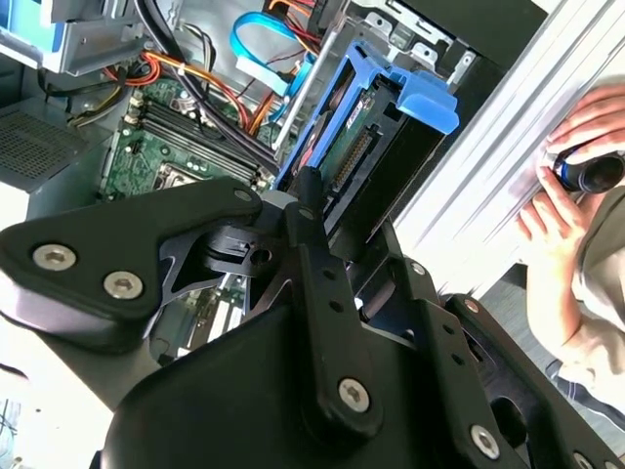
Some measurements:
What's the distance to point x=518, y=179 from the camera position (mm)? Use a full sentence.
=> Seen from the camera, point x=518, y=179 lies at a depth of 461 mm.
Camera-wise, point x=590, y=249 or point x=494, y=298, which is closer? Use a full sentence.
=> Of point x=590, y=249 and point x=494, y=298, the shallower in depth is point x=590, y=249.
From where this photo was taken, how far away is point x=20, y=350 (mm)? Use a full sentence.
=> Relative to the camera, point x=20, y=350 sits at a depth of 64 mm.
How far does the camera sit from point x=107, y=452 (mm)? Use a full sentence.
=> Point x=107, y=452 is at a depth of 51 mm.
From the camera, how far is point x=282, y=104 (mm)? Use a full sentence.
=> The camera is separated from point x=282, y=104 by 348 mm.
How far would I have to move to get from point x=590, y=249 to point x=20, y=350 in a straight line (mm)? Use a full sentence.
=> In the real scene, point x=590, y=249 and point x=20, y=350 are separated by 802 mm, point to point.
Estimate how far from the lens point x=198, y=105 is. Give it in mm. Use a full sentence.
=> The z-distance from the camera to point x=198, y=105 is 370 mm.
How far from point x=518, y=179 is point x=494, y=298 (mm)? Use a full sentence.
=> The Euclidean distance from point x=494, y=298 to point x=518, y=179 measures 1402 mm.
